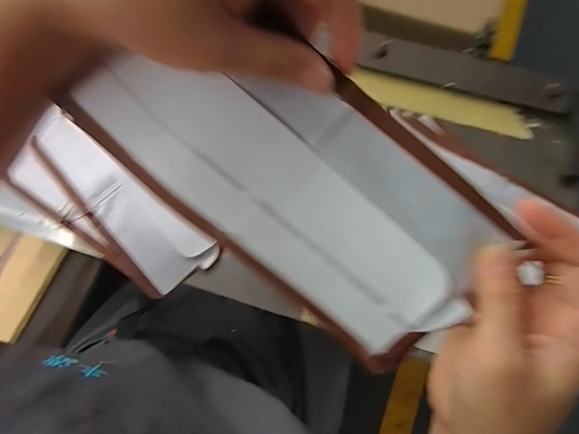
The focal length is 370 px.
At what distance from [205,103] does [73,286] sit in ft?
1.553

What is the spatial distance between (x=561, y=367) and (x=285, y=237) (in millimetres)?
135

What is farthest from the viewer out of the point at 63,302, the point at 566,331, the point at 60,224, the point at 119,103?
the point at 63,302

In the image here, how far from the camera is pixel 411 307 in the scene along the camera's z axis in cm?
19.2

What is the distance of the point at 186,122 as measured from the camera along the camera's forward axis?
180mm

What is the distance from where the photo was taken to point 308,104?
17.1 cm

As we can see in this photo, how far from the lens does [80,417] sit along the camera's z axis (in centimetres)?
19.0

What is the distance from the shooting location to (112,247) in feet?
1.181

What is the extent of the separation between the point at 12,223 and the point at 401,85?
1.401 ft

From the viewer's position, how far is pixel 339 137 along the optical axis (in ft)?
0.580

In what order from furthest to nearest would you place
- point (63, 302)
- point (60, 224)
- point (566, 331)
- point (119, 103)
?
point (63, 302) → point (60, 224) → point (119, 103) → point (566, 331)

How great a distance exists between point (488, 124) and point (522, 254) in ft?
0.847

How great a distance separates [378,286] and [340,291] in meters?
0.020

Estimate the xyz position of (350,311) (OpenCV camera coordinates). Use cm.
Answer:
(3.3, 5.2, 20.2)

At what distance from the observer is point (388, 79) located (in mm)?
398

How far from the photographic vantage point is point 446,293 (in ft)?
0.604

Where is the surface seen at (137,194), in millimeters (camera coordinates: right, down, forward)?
(-154, -23, 374)

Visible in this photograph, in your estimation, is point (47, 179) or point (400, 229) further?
point (47, 179)

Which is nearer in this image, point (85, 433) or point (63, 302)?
point (85, 433)

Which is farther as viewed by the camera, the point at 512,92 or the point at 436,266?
the point at 512,92

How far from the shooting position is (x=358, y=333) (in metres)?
0.202

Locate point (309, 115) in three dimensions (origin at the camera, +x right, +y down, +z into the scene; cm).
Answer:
(0.9, -4.7, 17.3)

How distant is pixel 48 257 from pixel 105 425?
373 mm
